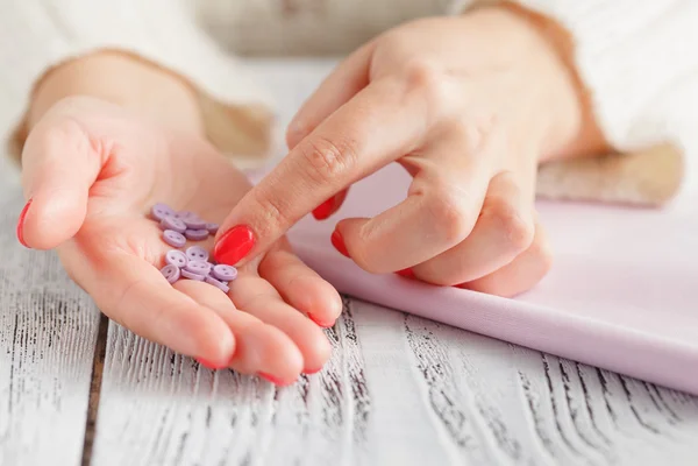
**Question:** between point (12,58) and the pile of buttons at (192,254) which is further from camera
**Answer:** point (12,58)

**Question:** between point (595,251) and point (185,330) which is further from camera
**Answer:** point (595,251)

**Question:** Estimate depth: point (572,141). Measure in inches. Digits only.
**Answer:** 17.2

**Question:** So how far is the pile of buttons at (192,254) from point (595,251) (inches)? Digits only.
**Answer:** 5.2

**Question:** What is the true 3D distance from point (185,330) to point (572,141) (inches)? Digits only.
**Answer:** 7.5

